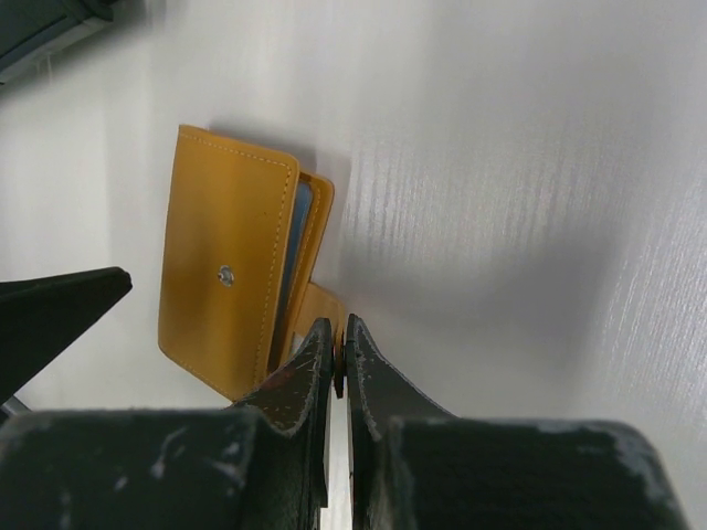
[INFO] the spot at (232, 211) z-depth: 0.164 m.
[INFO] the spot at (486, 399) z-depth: 0.138 m.
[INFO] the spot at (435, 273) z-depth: 0.142 m.
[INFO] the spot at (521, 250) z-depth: 0.126 m.
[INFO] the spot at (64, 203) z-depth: 0.279 m.
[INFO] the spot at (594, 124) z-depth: 0.111 m.
